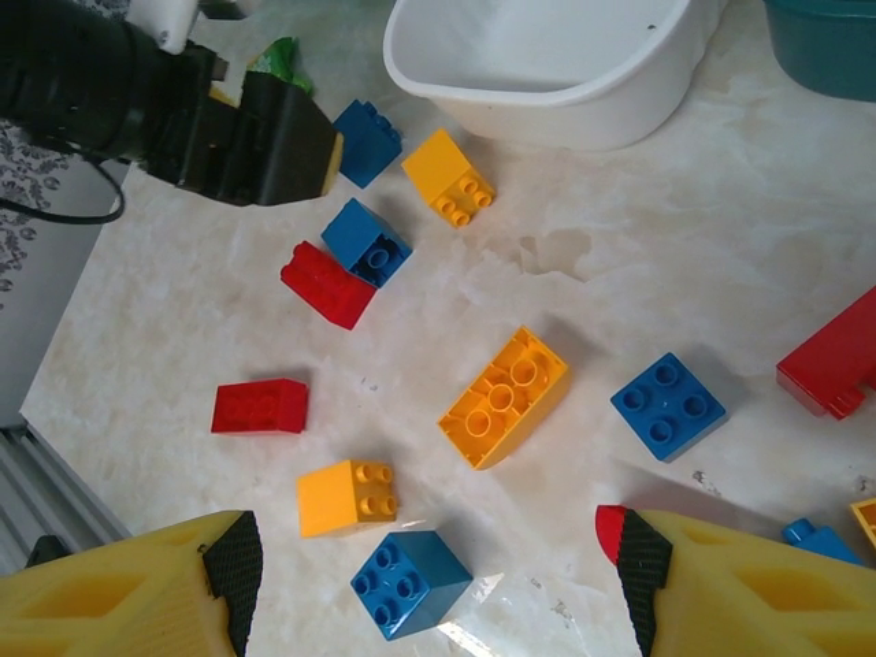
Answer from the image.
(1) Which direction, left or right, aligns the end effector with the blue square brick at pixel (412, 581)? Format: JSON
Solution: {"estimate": "left"}
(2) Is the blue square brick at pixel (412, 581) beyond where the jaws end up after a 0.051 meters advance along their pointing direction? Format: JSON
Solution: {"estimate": true}
